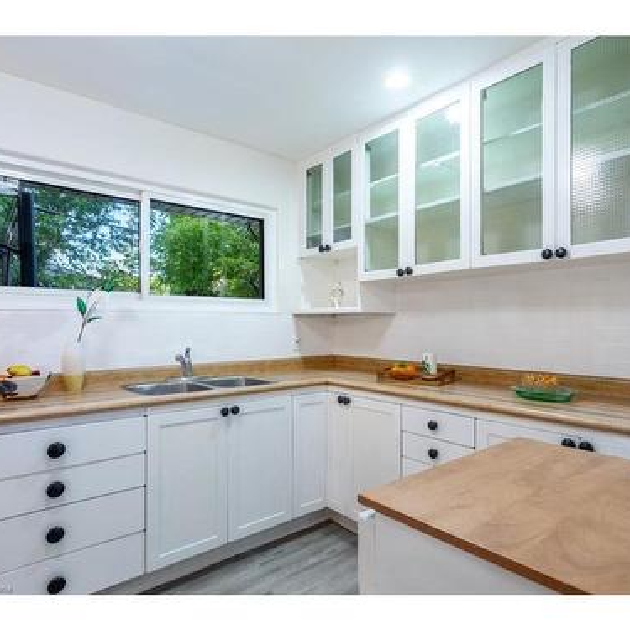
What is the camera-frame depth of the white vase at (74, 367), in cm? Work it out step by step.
Edges: (73, 342), (73, 393)
True size parallel to the image plane ≈ 24.2 cm
Apparent size = 393 - 342 = 51 px
Focal length ≈ 420 px
Depth = focal length · true size / apparent size = 420 · 24.2 / 51 = 199.3 cm
